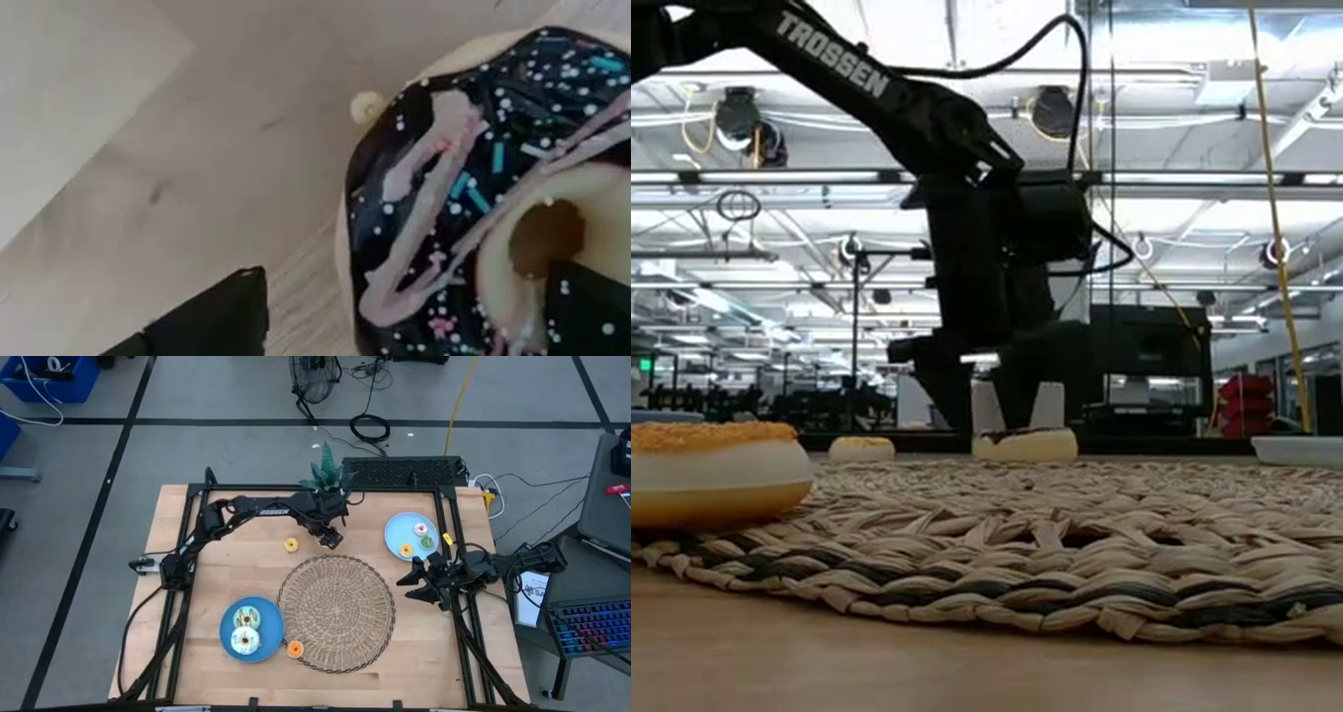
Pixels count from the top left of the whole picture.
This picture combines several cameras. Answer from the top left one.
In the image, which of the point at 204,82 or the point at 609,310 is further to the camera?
the point at 204,82

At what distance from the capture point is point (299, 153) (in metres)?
0.119

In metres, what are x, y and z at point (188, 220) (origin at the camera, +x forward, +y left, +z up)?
(0.124, 0.029, -0.010)

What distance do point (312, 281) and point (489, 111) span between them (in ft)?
0.191

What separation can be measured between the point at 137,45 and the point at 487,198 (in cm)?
8.2

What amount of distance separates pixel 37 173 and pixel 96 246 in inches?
0.84

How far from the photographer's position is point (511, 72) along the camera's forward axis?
0.084 meters

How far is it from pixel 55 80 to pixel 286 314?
0.074 metres

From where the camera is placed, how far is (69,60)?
123mm

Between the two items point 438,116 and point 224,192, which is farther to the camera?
point 224,192

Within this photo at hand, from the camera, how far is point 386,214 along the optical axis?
0.092 m

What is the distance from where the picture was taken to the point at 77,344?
0.132 metres

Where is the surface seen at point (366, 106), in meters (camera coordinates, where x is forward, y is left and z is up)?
(0.116, -0.011, 0.015)

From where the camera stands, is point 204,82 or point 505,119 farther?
point 204,82

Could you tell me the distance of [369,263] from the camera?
95 mm

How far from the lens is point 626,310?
0.253 ft

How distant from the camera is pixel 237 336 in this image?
0.086 meters
